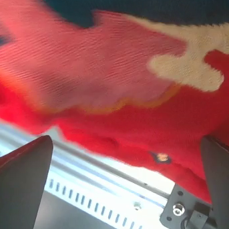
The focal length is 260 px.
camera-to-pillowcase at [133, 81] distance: 120 millimeters.
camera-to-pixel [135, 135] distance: 145 millimeters.
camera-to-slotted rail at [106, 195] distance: 344 millimeters.
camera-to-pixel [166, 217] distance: 316 millimeters.
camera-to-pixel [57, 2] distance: 105 millimeters.
